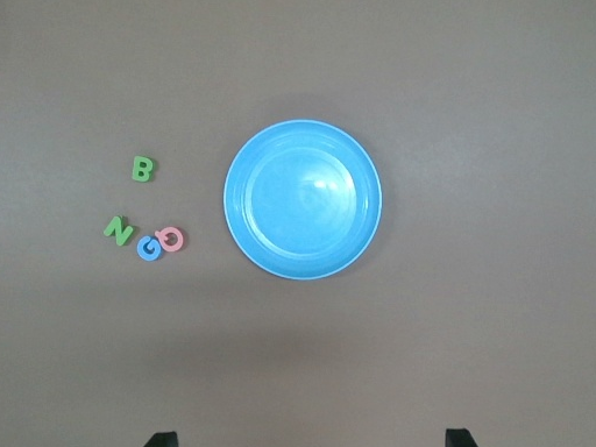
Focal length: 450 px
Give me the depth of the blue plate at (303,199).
58.3 centimeters
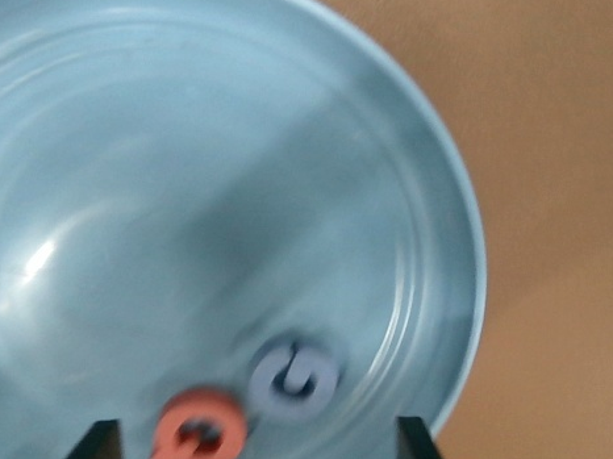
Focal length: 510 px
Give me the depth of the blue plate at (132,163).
15.6 centimeters
